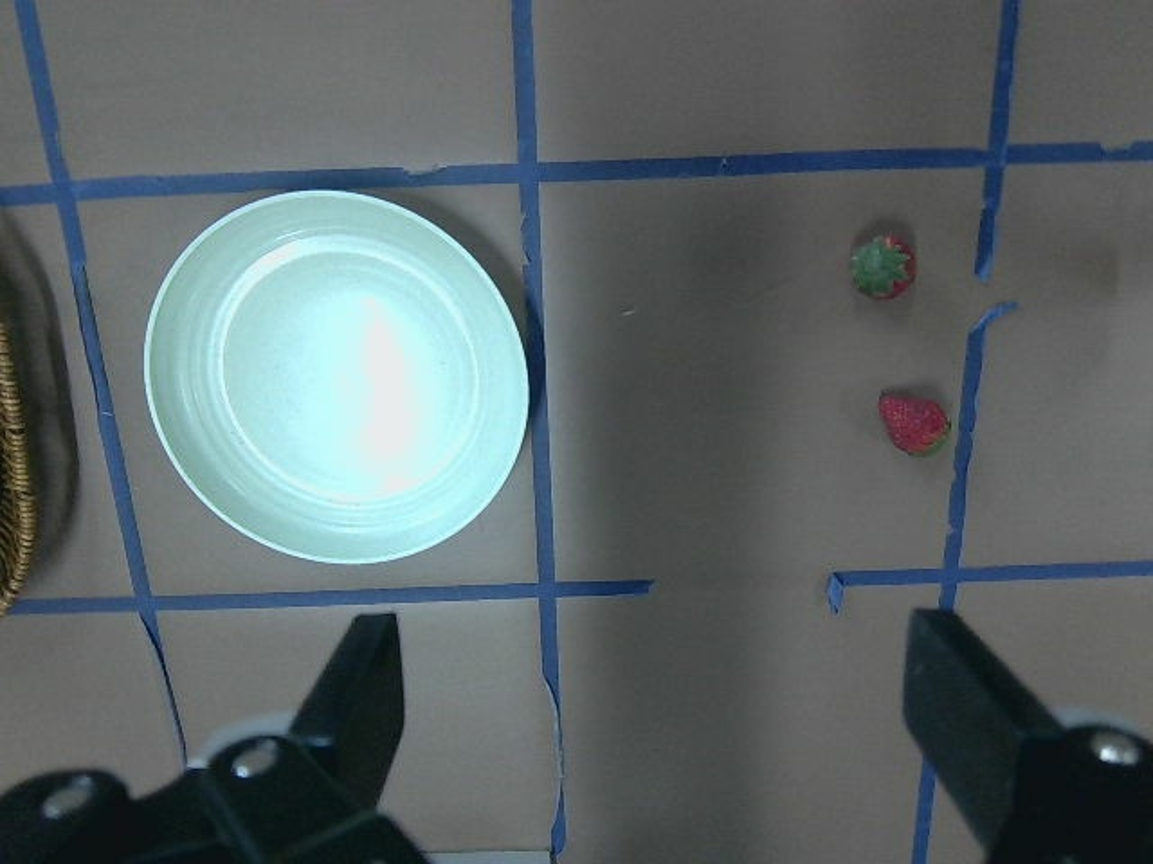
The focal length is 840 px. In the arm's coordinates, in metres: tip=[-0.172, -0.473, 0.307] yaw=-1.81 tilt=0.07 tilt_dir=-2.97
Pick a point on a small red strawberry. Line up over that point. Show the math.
Small red strawberry: pixel (919, 427)
Going straight down, the gripper lands at: (608, 347)
Offset right in the image ~ 0.164 m
Offset up in the image ~ -0.041 m
Image right, in the arm's axes = (cos(yaw), sin(yaw)) = (cos(-1.81), sin(-1.81)) = (-0.237, -0.972)
Image up, in the arm's axes = (-sin(yaw), cos(yaw)) = (0.972, -0.237)
Move = offset right * image right + offset up * image up = 0.164 * (-0.237, -0.972) + (-0.041) * (0.972, -0.237) = (-0.079, -0.150) m
Target = tip + move = (-0.172, -0.473) + (-0.079, -0.150) = (-0.251, -0.623) m
Length of the move = sqrt((-0.079)**2 + (-0.150)**2) = 0.170 m
Lined up to begin with (within 0.02 m)? 0.170 >= 0.02, so no
